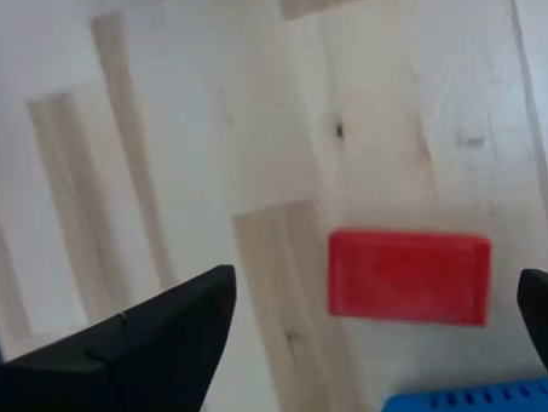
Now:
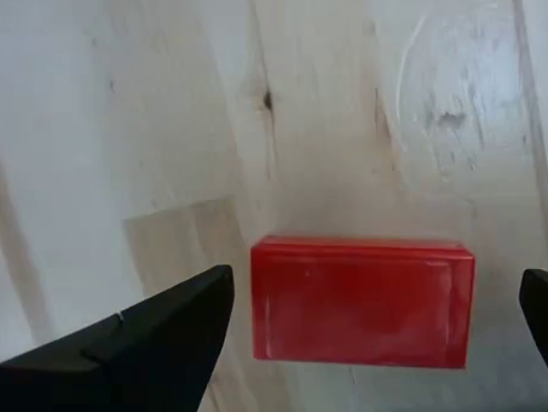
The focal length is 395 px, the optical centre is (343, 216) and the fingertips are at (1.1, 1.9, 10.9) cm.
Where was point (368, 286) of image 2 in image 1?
[411, 264]
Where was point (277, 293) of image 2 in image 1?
[345, 268]
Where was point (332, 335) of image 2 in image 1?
[384, 298]
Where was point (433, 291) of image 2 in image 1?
[459, 268]
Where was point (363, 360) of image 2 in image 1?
[407, 318]
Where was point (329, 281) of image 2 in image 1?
[383, 260]
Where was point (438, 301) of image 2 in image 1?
[463, 275]
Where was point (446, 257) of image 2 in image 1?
[470, 244]
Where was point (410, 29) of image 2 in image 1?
[445, 77]
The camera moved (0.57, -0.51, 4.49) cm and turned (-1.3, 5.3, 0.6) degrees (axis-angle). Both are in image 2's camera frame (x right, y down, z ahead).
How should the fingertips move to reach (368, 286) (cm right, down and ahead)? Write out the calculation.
In image 1: (411, 264)
Lens distortion: small
Without the rotation = (411, 264) rotated by (1.3, -5.3, -0.6) degrees = (374, 254)
Shift in y = 254 - 286 = -32 px
Pixels from centre = 254 - 216 = 38 px
Depth = (focal length * move down - pixels from centre * move ahead) / shift = (395 * (-0.51) - 38 * 4.49) / (-32) = (-201.45 - 170.62) / (-32) = -372.07 / (-32) = 11.6 cm
Right of the camera = (x - centre x) * depth / focal length = (368 - 343) * 11.6 / 395 = 0.7 cm
Down from the camera = (y - centre y) * depth / focal length = (286 - 216) * 11.6 / 395 = 2.1 cm
From the fingertips = (right, down, depth) - fingertips = (0.7, 2.1, 11.6) - (1.1, 1.9, 10.9) = (-0.4, 0.2, 0.7) cm
Between the fingers? maybe
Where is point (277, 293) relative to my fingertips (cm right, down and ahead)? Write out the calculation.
In image 1: (345, 268)
Lens distortion: small
Without the rotation = (345, 268) rotated by (1.3, -5.3, -0.6) degrees = (309, 259)
Shift in y = 259 - 293 = -34 px
Pixels from centre = 259 - 216 = 43 px
Depth = (focal length * move down - pixels from centre * move ahead) / shift = (395 * (-0.51) - 43 * 4.49) / (-34) = (-201.45 - 193.07) / (-34) = -394.52 / (-34) = 11.6 cm
Right of the camera = (x - centre x) * depth / focal length = (277 - 343) * 11.6 / 395 = -1.9 cm
Down from the camera = (y - centre y) * depth / focal length = (293 - 216) * 11.6 / 395 = 2.3 cm
From the fingertips = (right, down, depth) - fingertips = (-1.9, 2.3, 11.6) - (1.1, 1.9, 10.9) = (-3.0, 0.4, 0.7) cm
Between the fingers? maybe
